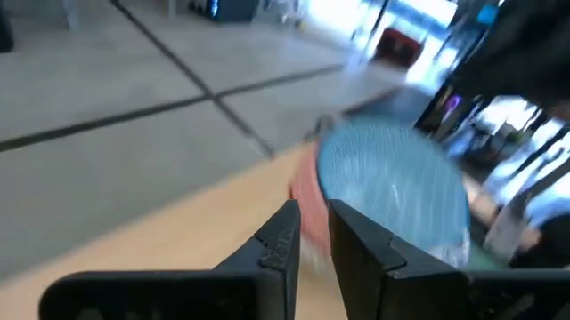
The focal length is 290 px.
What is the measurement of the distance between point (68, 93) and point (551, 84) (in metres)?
2.20

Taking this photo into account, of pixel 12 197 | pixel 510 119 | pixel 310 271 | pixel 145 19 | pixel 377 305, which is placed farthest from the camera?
pixel 145 19

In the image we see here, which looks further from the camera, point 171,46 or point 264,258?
point 171,46

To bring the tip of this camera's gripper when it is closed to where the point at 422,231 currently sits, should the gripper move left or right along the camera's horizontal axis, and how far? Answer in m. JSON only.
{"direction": "right", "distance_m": 0.089}

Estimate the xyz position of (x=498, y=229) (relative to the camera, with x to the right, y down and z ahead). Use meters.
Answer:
(0.454, 0.145, 0.615)

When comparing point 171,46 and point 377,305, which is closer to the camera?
point 377,305

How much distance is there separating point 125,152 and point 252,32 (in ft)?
7.49

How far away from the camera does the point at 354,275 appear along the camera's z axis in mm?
75

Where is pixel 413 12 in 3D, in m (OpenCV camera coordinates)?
(1.391, -1.654, 3.149)

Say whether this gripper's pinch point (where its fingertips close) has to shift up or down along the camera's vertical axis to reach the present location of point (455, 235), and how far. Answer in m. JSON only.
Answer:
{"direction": "down", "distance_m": 0.034}

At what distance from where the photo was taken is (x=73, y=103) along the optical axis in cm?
168.7

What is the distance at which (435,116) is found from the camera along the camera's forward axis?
2.29m

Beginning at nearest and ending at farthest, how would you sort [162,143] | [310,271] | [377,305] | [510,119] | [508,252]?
[377,305] → [310,271] → [508,252] → [162,143] → [510,119]

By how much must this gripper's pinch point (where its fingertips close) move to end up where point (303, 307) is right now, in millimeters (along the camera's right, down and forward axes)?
(3, 103, 131)

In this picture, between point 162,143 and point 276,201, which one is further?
point 162,143

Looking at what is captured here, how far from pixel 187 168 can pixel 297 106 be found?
41.41 inches

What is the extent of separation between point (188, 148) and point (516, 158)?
218.2 centimetres

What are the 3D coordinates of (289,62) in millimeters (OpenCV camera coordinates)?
(14, -987, 2841)

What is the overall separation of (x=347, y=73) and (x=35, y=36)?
2.68 meters

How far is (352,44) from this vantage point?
3.79 m

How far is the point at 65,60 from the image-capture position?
1991 mm

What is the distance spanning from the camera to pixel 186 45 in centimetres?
257.0

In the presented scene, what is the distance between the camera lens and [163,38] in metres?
2.57

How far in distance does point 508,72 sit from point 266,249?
245mm

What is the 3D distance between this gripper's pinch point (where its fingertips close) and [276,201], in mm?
200

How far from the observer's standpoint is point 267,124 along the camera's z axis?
1.97 meters

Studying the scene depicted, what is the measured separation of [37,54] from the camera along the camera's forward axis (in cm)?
196.2
